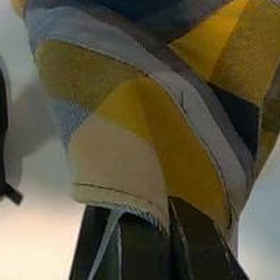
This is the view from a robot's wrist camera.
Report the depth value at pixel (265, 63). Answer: Estimated at 15.8 centimeters.
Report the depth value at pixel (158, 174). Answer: Estimated at 10.2 centimeters.
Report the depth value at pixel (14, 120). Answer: Estimated at 64.3 centimeters.
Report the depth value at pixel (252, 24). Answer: Estimated at 15.3 centimeters.
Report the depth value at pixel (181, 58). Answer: Estimated at 15.2 centimeters.
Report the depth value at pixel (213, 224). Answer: Estimated at 9.2 centimeters.
